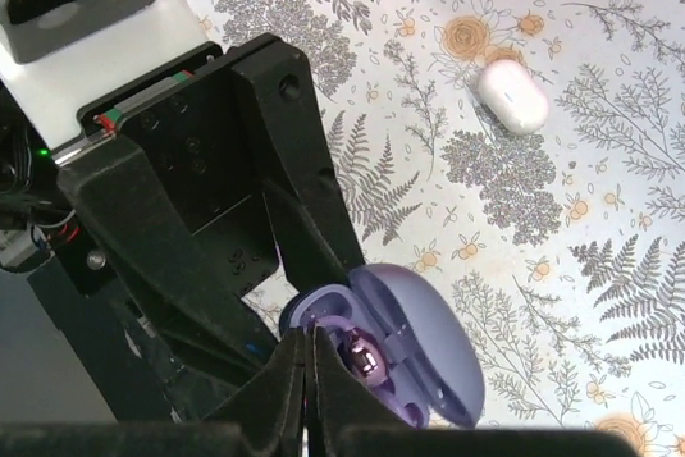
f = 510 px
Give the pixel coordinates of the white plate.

Not visible.

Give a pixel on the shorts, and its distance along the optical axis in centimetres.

Not in the image.

In this picture, how far from the camera is the closed white case in centimetres? Digits only.

41.2

